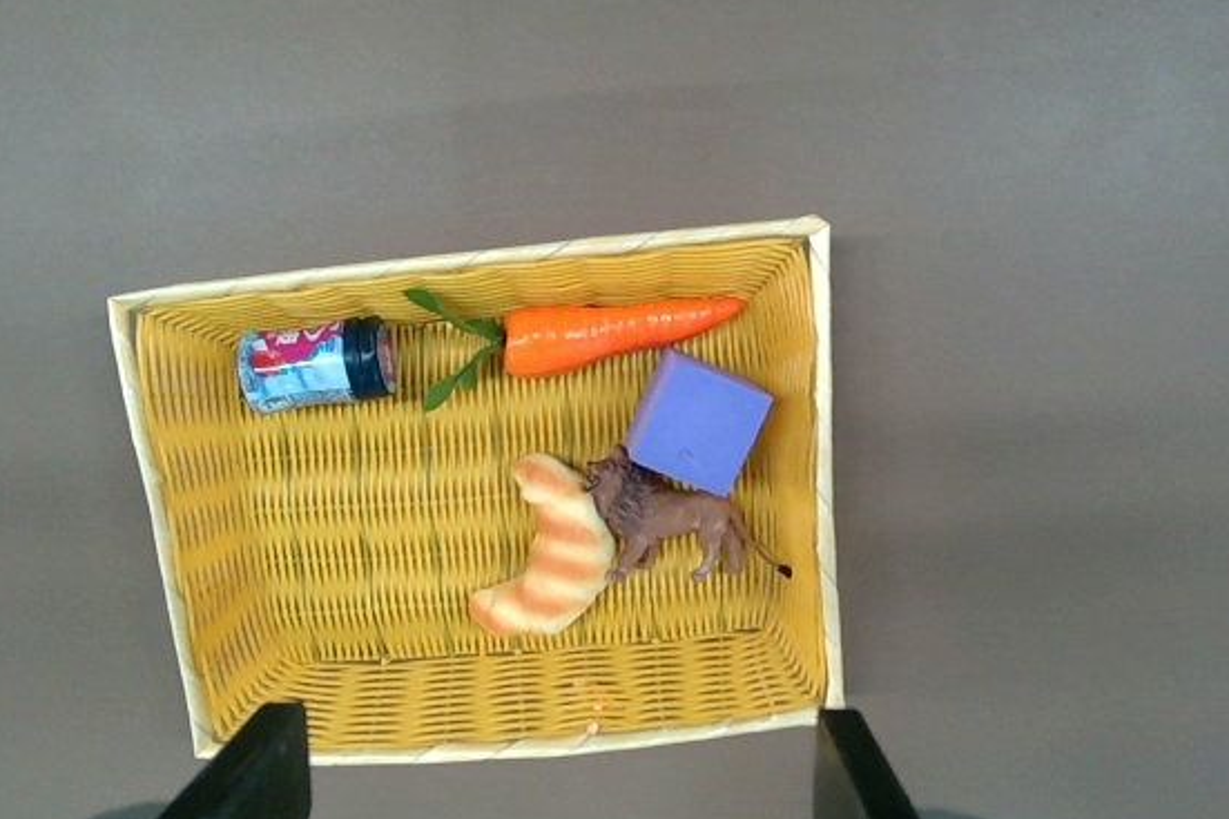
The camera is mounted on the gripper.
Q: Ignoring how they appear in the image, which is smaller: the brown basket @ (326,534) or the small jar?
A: The small jar
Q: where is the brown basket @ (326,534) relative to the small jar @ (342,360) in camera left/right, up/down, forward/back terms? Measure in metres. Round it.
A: 0.03 metres left / 0.11 metres down / 0.07 metres forward
